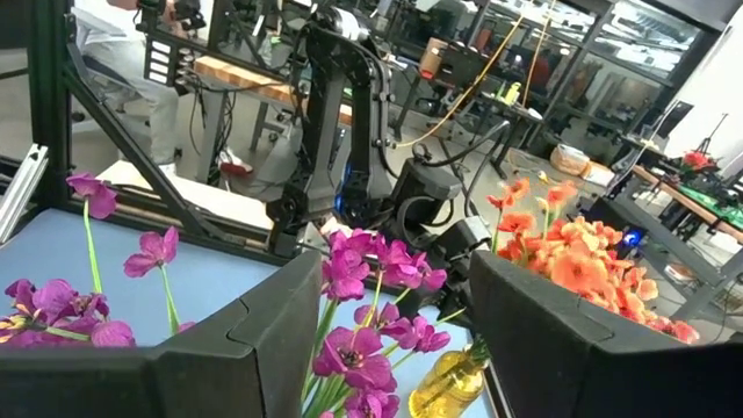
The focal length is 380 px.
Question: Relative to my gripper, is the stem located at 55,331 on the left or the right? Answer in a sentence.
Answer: The stem located at 55,331 is positioned to the gripper's left.

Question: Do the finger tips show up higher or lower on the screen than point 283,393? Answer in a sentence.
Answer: The finger tips are higher in the 2D image.

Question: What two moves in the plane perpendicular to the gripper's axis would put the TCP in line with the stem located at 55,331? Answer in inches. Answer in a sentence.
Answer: To line the gripper up with the stem located at 55,331 in its own frame, it should move 4.9 in left and 1.3 in down.

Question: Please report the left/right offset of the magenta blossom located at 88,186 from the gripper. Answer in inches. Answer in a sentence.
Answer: The side offset from the fingertips to the magenta blossom located at 88,186 works out to 7.3 in left.

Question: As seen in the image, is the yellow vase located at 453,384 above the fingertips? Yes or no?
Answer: No.

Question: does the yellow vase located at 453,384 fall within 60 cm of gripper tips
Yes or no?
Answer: yes

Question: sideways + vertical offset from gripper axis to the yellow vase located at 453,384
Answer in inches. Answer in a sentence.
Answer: The alignment correction needed for the yellow vase located at 453,384 in the end effector's frame is 3.5 in right and 12.0 in down.

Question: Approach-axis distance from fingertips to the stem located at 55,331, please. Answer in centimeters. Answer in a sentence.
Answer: The along-axis distance from the fingertips to the stem located at 55,331 works out to 1.4 cm.

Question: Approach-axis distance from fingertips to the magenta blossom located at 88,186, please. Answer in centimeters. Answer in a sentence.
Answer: Only counting the approach direction, the magenta blossom located at 88,186 is forward of the fingertip plane by 12.6 cm.

